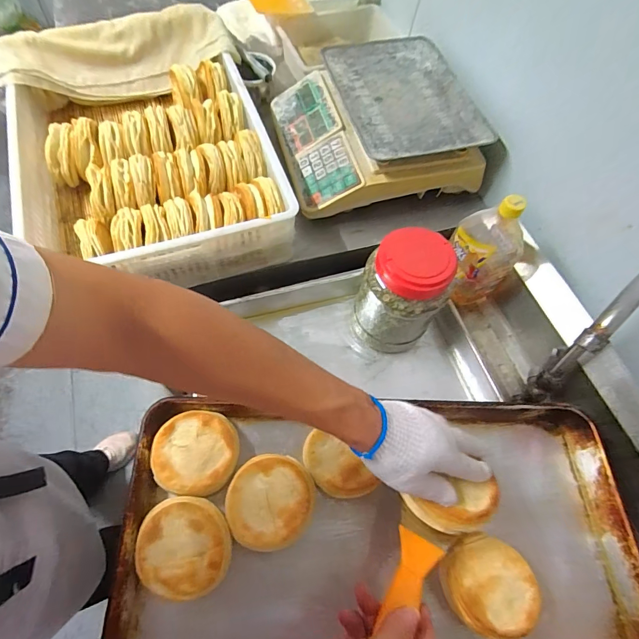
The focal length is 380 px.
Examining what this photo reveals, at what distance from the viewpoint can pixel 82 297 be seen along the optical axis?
0.246 meters

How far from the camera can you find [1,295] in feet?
0.641

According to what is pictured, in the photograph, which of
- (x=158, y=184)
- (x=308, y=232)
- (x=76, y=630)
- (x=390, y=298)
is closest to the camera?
(x=390, y=298)

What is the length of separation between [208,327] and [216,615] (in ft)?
1.229

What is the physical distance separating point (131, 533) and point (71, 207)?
2.108 ft

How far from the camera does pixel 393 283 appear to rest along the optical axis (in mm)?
537

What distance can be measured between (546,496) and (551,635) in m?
0.157

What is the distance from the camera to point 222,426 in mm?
486

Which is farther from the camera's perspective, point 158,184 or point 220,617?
point 158,184

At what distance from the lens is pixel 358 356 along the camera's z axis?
650 millimetres

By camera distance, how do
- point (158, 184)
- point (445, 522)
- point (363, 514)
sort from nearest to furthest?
1. point (445, 522)
2. point (363, 514)
3. point (158, 184)

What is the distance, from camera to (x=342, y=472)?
477mm

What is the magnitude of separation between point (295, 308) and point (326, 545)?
377mm

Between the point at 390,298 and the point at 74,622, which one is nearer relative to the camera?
the point at 390,298

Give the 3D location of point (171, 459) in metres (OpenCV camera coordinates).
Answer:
(-0.190, 0.179, 0.458)

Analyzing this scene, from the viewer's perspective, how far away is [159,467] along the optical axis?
45.0cm

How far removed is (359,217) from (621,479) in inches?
23.37

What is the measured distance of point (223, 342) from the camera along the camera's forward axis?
11.64 inches

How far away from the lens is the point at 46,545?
55.8cm

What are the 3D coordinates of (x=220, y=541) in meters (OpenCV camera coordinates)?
(-0.116, 0.259, 0.416)

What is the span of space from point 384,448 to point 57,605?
27.44 inches

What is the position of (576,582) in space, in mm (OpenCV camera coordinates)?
(322, 333, 481)
